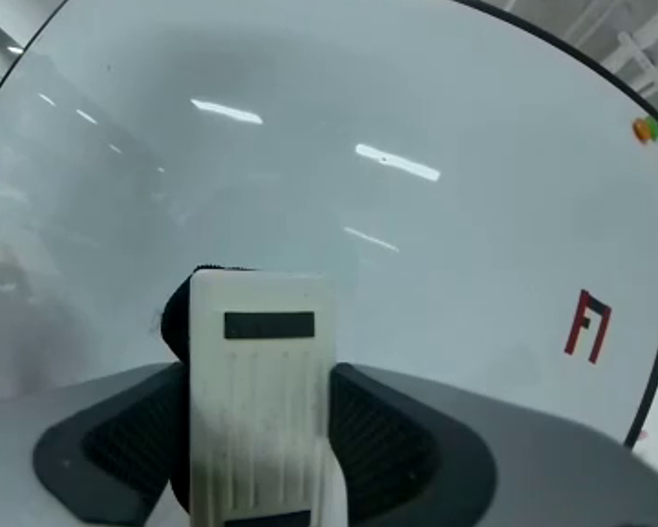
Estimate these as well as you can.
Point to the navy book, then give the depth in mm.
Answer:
I don't see a navy book.
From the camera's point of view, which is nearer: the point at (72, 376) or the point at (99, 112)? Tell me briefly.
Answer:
The point at (72, 376), I think.
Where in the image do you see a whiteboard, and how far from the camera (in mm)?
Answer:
(399, 194), 235 millimetres
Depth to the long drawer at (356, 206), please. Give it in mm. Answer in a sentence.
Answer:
This image doesn't seem to have a long drawer in it.
